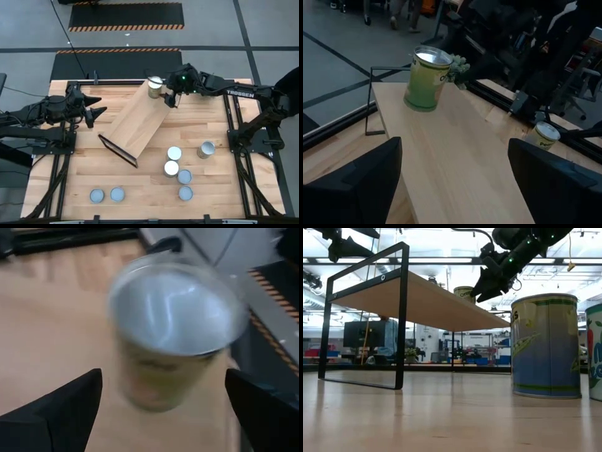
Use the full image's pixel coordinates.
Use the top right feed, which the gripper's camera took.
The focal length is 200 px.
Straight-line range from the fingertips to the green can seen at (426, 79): 9.2 in.
